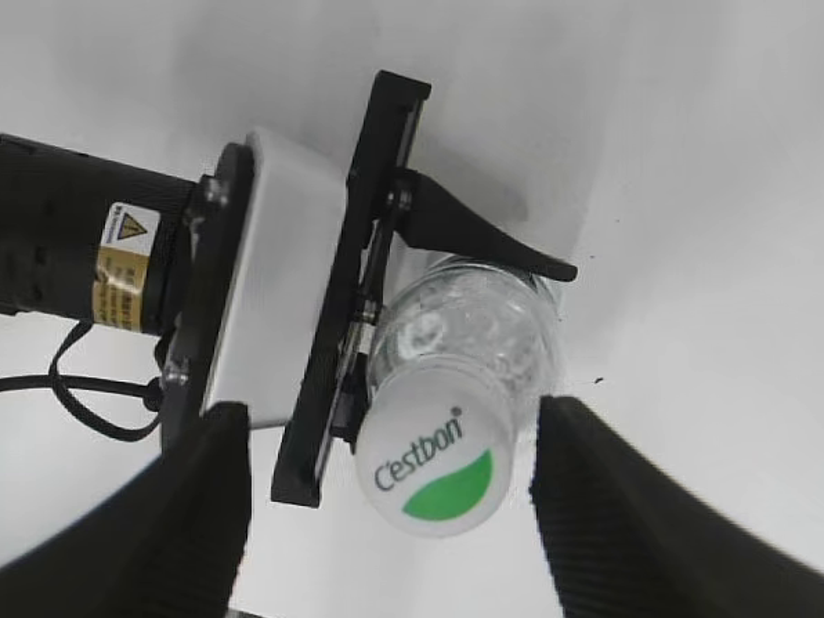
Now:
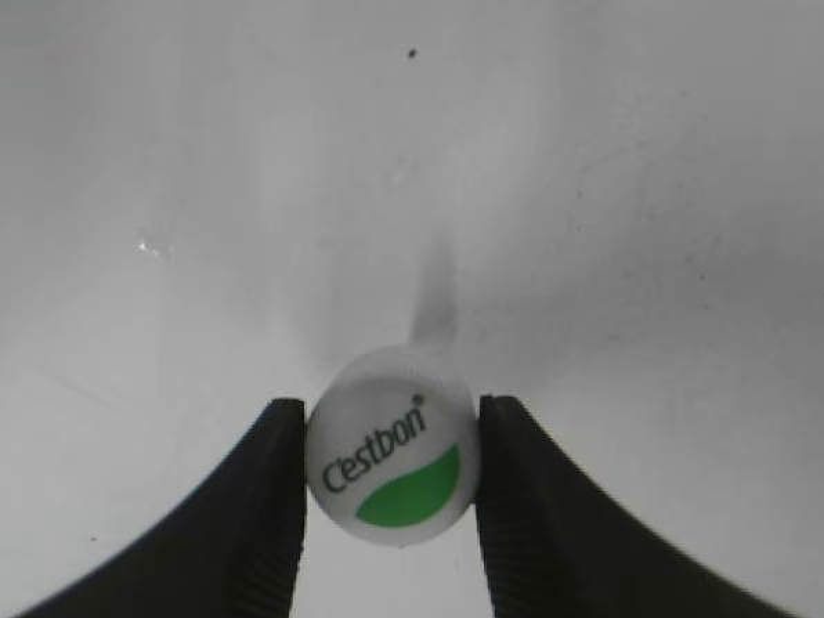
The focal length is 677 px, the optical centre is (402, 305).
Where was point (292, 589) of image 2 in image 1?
on the gripper
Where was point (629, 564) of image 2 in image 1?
on the gripper
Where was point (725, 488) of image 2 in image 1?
out of view
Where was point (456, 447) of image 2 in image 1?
moved
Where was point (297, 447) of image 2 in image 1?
on the gripper
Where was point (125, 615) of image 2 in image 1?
on the gripper
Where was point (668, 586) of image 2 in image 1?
on the gripper
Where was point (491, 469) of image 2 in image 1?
on the gripper
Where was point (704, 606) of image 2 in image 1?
on the gripper
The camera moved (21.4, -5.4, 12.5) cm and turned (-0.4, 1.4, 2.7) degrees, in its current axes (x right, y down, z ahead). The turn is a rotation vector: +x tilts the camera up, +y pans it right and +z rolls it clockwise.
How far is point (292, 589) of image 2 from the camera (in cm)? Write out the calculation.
In image 1: it moves with the camera, so can't triangulate
Estimated depth ~ 10.8 cm
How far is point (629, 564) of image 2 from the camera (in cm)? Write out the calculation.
In image 1: it moves with the camera, so can't triangulate
Estimated depth ~ 7.1 cm
